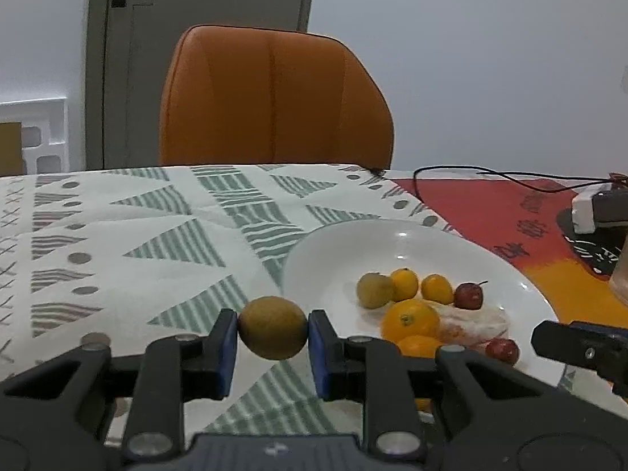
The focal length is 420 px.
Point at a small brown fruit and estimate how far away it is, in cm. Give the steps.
Location: (272, 327)
Edges: (272, 296), (272, 360)
Apparent size = 360 − 296 = 64 px
True size ≈ 2.2 cm
Depth = focal length × true size ÷ apparent size = 420 × 2.2 ÷ 64 = 14.4 cm
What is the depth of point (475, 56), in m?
0.935
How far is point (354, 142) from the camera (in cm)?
83.6
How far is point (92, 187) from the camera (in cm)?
41.4
